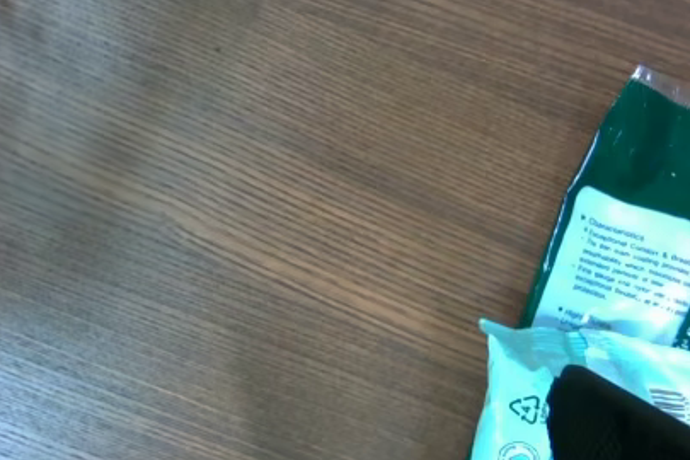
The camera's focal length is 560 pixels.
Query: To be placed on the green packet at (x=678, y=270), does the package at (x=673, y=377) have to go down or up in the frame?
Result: up
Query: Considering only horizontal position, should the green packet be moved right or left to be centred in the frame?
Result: left
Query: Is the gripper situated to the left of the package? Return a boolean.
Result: True
